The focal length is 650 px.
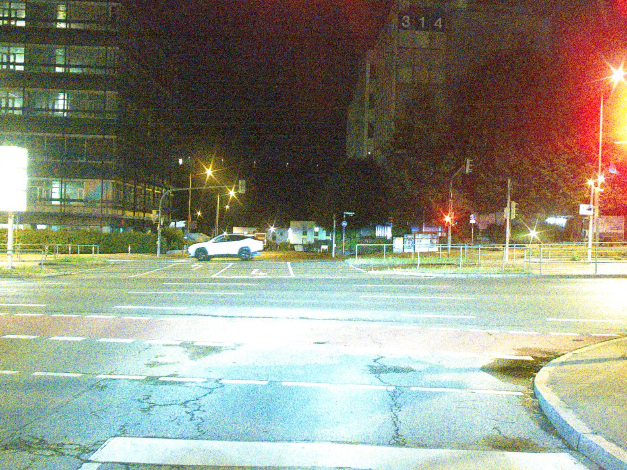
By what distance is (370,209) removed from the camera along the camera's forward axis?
5790 cm

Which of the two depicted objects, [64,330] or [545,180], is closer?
[64,330]

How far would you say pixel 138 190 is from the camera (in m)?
67.3

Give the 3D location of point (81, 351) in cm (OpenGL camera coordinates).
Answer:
(-304, -145, -858)

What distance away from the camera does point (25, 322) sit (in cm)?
1113

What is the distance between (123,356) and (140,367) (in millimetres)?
679

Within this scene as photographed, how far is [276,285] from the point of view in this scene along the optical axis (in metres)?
19.9

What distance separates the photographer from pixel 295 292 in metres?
18.0

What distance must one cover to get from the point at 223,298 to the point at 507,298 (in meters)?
7.30

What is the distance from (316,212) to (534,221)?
1005 inches

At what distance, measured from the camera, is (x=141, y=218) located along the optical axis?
65631 millimetres

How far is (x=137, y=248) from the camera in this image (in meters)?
56.2

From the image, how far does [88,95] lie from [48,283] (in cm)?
4231

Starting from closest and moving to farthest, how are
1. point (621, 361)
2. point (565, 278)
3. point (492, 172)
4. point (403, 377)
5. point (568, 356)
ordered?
point (403, 377)
point (621, 361)
point (568, 356)
point (565, 278)
point (492, 172)

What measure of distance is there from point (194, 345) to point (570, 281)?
15.8m

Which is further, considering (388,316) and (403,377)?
(388,316)

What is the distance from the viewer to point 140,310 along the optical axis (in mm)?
13149

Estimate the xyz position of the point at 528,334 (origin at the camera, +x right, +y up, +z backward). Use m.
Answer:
(3.68, -1.62, -11.04)

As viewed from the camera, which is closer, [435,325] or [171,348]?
[171,348]

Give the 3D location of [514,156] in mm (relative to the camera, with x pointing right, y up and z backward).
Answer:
(16039, 5970, -51547)

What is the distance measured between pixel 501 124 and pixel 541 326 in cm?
4374

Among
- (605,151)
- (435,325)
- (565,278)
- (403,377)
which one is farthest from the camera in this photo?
(605,151)

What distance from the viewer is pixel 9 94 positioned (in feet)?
195
